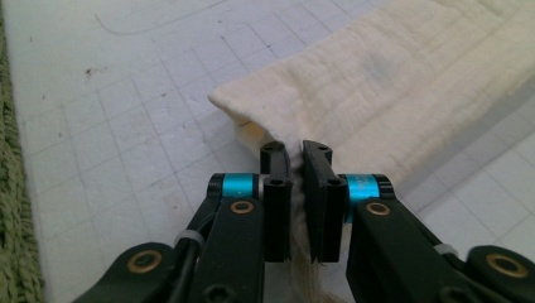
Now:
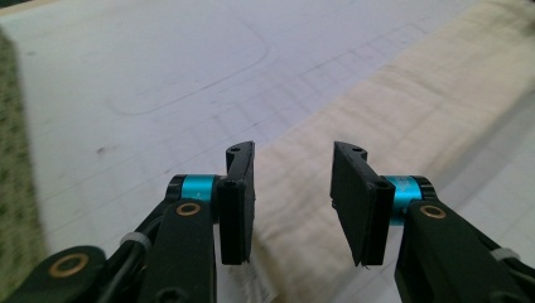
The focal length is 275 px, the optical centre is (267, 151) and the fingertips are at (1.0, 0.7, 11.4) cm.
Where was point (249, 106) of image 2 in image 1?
[261, 26]
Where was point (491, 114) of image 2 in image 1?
out of view
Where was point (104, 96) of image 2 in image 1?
[94, 14]
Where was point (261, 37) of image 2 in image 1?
out of view
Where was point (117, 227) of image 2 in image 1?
[105, 152]
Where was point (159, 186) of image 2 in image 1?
[154, 111]
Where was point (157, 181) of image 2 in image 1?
[152, 104]
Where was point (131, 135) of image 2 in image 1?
[124, 56]
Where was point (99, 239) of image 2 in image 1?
[84, 164]
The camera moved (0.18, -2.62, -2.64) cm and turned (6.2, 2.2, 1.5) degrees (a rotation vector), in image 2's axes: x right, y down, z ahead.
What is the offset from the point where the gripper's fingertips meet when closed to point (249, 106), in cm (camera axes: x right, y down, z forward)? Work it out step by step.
Same point in image 1: (261, 26)
Lens distortion: small
Without the rotation = (261, 26) rotated by (-6.2, -2.2, -1.5) degrees = (248, 60)
Parallax in y = 60 - 106 = -46 px
Pixels from centre = 60 - 151 = -91 px
Depth = (focal length * move down - pixels from centre * move ahead) / parallax = (275 * (-2.62) - (-91) * (-2.64)) / (-46) = (-720.5 - 240.24) / (-46) = -960.74 / (-46) = 20.9 cm
Right of the camera = (x - centre x) * depth / focal length = (249 - 267) * 20.9 / 275 = -1.4 cm
Down from the camera = (y - centre y) * depth / focal length = (106 - 151) * 20.9 / 275 = -3.4 cm
Offset = (right, down, depth) - fingertips = (-1.4, -3.4, 20.9) - (1.0, 0.7, 11.4) = (-2.4, -4.1, 9.5) cm
Between the fingers? no
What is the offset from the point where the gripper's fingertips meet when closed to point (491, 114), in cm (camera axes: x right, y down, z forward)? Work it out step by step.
Same point in image 1: out of view, so can't triangulate
Depth ~ 20.0 cm
Right of the camera ~ 16.5 cm
Down from the camera ~ -2.7 cm
Offset = (right, down, depth) - fingertips = (16.5, -2.7, 20.0) - (1.0, 0.7, 11.4) = (15.5, -3.4, 8.6) cm
Between the fingers? no
